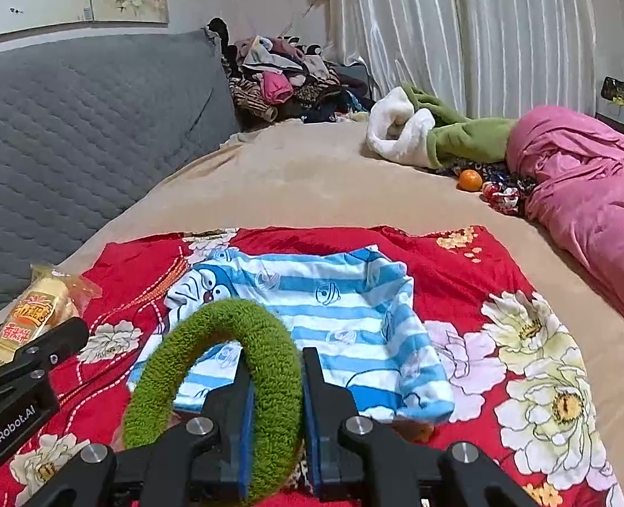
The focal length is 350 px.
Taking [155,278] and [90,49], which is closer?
[155,278]

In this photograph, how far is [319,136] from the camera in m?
1.390

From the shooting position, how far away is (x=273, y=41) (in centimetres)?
185.7

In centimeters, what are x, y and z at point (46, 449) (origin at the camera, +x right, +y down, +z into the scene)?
(-30.7, 22.9, 26.5)

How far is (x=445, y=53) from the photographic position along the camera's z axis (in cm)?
204.6

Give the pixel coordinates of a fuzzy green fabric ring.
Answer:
[278, 377]

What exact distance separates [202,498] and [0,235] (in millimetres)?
828

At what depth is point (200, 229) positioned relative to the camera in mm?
720

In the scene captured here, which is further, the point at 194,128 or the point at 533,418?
the point at 194,128

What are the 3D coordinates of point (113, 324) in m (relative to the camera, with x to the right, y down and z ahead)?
(-0.290, 0.102, 0.441)

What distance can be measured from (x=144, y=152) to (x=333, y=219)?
2.426ft

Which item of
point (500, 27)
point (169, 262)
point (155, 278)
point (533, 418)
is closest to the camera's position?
point (533, 418)

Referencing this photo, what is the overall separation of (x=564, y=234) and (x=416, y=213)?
323 millimetres

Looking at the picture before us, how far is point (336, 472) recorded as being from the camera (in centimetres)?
6.2

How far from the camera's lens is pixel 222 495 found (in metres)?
0.058

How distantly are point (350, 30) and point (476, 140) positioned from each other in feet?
6.278

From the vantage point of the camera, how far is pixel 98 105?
0.838 metres

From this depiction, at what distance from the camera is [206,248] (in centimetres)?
63.1
